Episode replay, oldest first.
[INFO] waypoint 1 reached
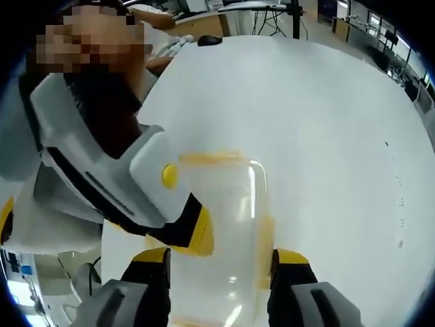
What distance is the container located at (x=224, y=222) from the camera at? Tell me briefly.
Roughly 7 inches.

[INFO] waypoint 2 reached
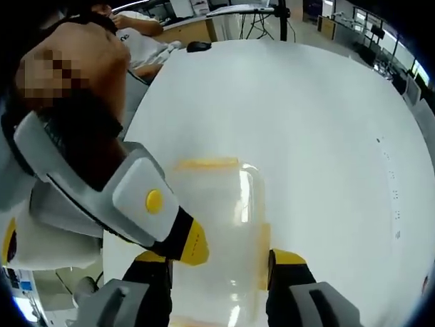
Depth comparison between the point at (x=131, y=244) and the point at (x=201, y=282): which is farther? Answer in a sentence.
The point at (x=131, y=244) is further.

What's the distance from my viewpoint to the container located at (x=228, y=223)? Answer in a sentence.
It's about 7 inches away.

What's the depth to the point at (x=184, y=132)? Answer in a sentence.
I'd say 11 inches.

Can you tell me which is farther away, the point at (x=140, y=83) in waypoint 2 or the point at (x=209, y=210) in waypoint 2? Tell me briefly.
the point at (x=140, y=83) in waypoint 2

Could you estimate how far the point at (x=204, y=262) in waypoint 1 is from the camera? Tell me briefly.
Roughly 7 inches from the viewpoint.

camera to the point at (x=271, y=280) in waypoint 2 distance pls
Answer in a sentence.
The point at (x=271, y=280) in waypoint 2 sits about 3 inches away.

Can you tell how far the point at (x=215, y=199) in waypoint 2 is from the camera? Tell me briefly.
Looks like 8 inches.

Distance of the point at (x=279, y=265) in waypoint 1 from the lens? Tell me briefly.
About 3 inches from the camera.

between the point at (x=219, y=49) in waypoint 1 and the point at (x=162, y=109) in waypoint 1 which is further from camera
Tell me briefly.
Looks like the point at (x=219, y=49) in waypoint 1.

